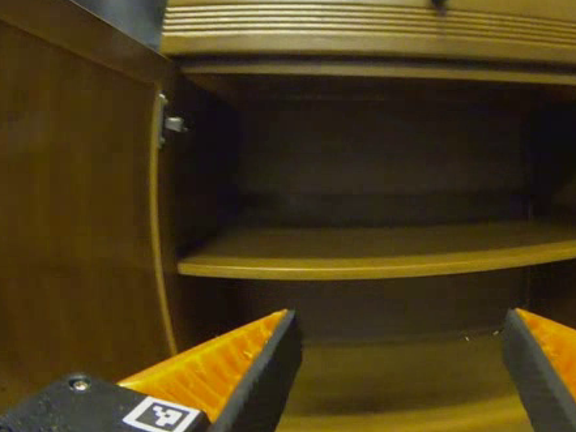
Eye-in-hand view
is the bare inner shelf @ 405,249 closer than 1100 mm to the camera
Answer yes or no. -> yes
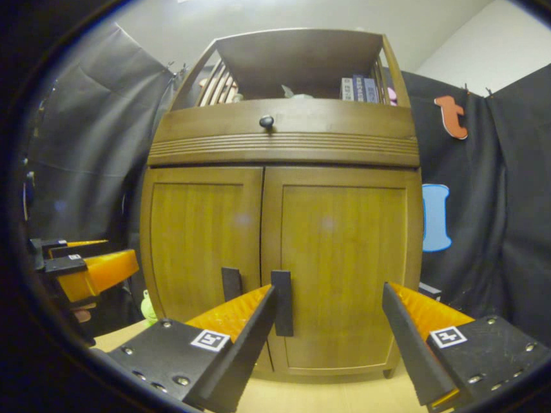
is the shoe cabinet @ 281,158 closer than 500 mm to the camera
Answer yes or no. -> yes
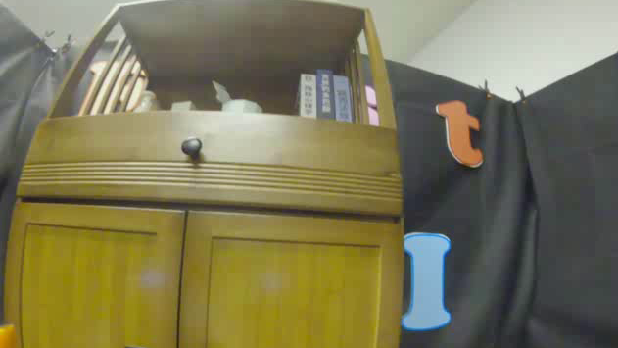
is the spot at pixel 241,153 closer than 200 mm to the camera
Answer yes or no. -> no
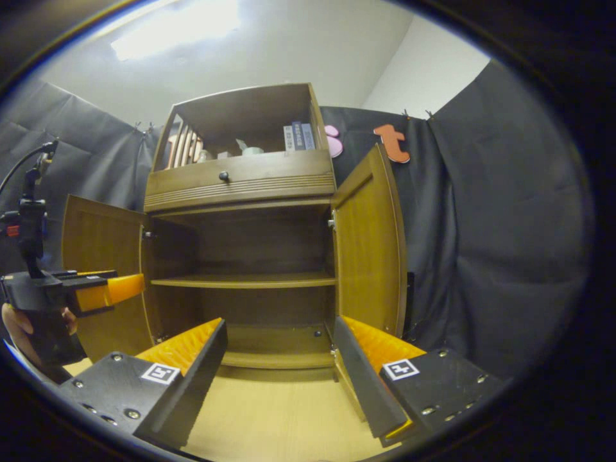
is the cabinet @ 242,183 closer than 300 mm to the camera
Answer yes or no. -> no
